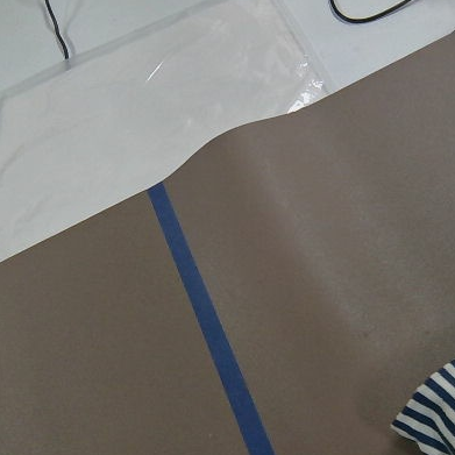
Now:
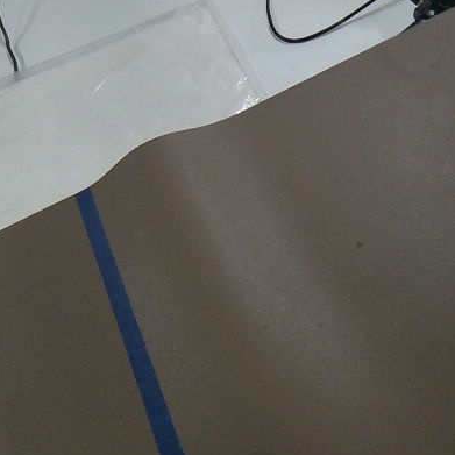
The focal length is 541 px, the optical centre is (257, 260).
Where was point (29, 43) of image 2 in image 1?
[79, 29]
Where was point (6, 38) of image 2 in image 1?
[55, 24]
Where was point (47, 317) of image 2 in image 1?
[125, 319]
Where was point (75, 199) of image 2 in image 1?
[147, 194]
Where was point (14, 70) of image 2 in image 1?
[65, 57]
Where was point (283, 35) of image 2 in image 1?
[346, 15]
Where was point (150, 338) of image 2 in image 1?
[237, 343]
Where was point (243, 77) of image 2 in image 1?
[305, 61]
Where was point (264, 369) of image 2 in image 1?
[365, 380]
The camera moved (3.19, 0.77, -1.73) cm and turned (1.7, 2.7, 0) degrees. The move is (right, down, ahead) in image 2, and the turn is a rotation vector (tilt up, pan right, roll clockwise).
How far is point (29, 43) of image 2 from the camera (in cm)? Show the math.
Same point in image 1: (79, 29)
Lens distortion: small
Corrected for the turn = (79, 29) rotated by (-1.7, -2.7, 0) degrees = (53, 44)
Parallax in x = 53 - 29 = 24 px
Pixels from centre = 53 - 257 = -204 px
Depth = (focal length × move right - pixels from centre × move ahead) / parallax = (541 × 3.19 - (-204) × (-1.73)) / 24 = (1725.79 - 352.92) / 24 = 1372.87 / 24 = 57.2 cm
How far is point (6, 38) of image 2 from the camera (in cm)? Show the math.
Same point in image 1: (55, 24)
Lens distortion: small
Corrected for the turn = (55, 24) rotated by (-1.7, -2.7, 0) degrees = (28, 39)
Parallax in x = 28 - 6 = 22 px
Pixels from centre = 28 - 257 = -229 px
Depth = (focal length × move right - pixels from centre × move ahead) / parallax = (541 × 3.19 - (-229) × (-1.73)) / 22 = (1725.79 - 396.17) / 22 = 1329.62 / 22 = 60.4 cm
